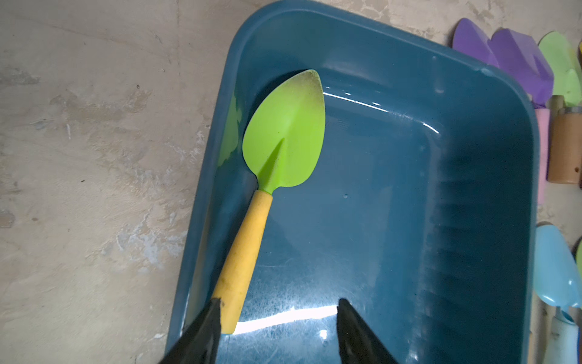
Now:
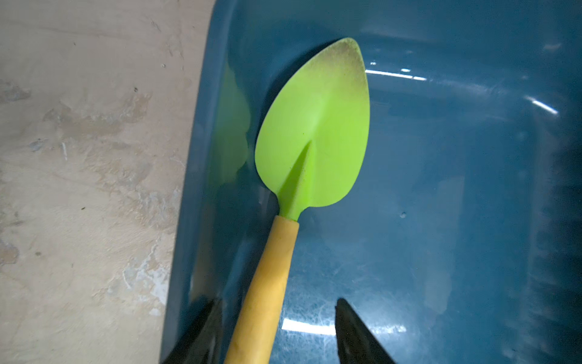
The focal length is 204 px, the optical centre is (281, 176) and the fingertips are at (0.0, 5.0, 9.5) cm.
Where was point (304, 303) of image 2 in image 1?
[273, 259]
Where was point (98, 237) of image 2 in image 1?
[95, 206]
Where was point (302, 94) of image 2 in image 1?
[279, 104]
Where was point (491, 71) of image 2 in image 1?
[403, 103]
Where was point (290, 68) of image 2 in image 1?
[270, 85]
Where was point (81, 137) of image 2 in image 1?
[86, 120]
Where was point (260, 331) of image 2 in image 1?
[242, 269]
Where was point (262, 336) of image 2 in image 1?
[243, 272]
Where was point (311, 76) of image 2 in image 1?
[286, 92]
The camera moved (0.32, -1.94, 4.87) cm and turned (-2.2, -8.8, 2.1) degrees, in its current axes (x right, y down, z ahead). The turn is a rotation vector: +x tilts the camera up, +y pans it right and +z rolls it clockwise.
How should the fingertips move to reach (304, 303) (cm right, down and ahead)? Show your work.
In image 1: (273, 259)
Lens distortion: small
Without the rotation = (273, 259) rotated by (2.2, 8.8, -2.1) degrees = (307, 250)
Disparity in y = 250 - 303 = -53 px
Pixels from centre = 250 - 176 = 74 px
Depth = (focal length * move down - pixels from centre * move ahead) / disparity = (204 * (-1.94) - 74 * 4.87) / (-53) = (-395.76 - 360.38) / (-53) = -756.14 / (-53) = 14.3 cm
Right of the camera: about 1.6 cm
Down from the camera: about 8.4 cm
From the fingertips = (right, down, depth) - fingertips = (1.6, 8.4, 14.3) - (0.0, 5.0, 9.5) = (1.6, 3.4, 4.8) cm
If I closed now, would that point be between the fingertips? no
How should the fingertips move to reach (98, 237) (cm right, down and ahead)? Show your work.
In image 1: (95, 206)
Lens distortion: small
Without the rotation = (95, 206) rotated by (2.2, 8.8, -2.1) degrees = (147, 201)
Disparity in x = 147 - 98 = 49 px
Pixels from centre = 147 - 281 = -134 px
Depth = (focal length * move right - pixels from centre * move ahead) / disparity = (204 * 0.32 - (-134) * 4.87) / 49 = (65.28 - (-652.58)) / 49 = 717.86 / 49 = 14.7 cm
Right of the camera: about -13.3 cm
Down from the camera: about 4.2 cm
From the fingertips = (right, down, depth) - fingertips = (-13.3, 4.2, 14.7) - (0.0, 5.0, 9.5) = (-13.3, -0.8, 5.2) cm
If I closed now, would that point be between the fingertips? no
